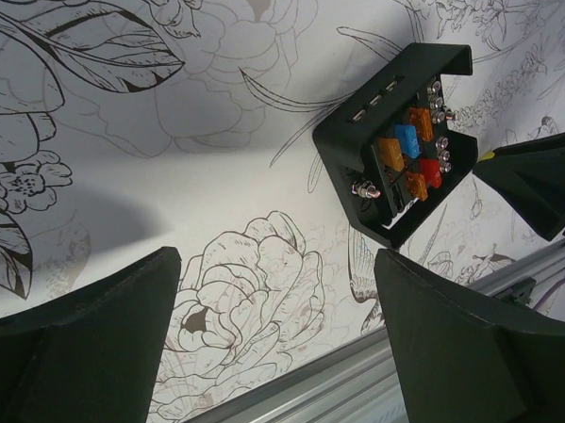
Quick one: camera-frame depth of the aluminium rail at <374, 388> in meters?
0.364m.
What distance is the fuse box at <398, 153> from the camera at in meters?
0.184m.
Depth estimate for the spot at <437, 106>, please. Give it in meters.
0.199m.
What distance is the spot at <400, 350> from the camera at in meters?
0.120m.
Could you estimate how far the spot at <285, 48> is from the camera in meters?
0.162m.
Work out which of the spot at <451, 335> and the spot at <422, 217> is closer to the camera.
The spot at <451, 335>.
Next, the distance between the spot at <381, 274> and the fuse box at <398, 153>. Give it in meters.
0.071m.
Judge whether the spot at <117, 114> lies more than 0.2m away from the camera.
No.
